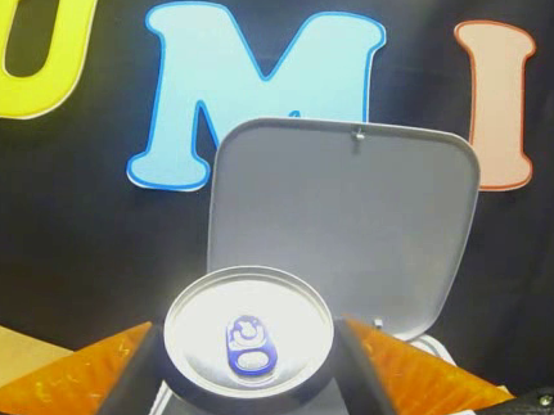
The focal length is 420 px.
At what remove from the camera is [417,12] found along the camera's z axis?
1.770ft

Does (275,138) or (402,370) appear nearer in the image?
(402,370)

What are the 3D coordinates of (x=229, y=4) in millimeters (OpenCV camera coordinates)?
(-68, -339, 537)

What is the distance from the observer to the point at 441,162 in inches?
11.14

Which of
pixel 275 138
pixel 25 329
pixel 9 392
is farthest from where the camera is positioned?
pixel 25 329

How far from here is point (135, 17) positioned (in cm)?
53.8

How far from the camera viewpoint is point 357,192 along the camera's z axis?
0.291 metres

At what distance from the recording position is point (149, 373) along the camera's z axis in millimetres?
121

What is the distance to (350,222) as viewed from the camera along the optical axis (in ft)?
0.989

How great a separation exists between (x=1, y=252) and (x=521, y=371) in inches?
39.00

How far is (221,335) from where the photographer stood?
13.3 cm

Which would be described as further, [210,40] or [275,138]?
[210,40]

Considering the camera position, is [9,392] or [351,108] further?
[351,108]

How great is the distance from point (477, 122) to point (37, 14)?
749mm

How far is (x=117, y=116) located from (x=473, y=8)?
1.969ft

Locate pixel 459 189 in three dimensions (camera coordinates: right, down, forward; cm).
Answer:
(13.9, -1.2, 29.1)

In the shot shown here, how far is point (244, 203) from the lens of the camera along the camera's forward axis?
296mm

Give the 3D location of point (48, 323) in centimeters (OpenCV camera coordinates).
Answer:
(-38.9, 24.4, 61.4)

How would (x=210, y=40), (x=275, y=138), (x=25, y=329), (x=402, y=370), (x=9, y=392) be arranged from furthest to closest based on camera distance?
(x=25, y=329)
(x=210, y=40)
(x=275, y=138)
(x=402, y=370)
(x=9, y=392)

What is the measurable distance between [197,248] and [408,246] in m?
0.351

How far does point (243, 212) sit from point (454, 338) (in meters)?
0.536

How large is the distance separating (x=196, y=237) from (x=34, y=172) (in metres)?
0.286

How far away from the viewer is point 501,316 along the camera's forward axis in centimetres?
62.9
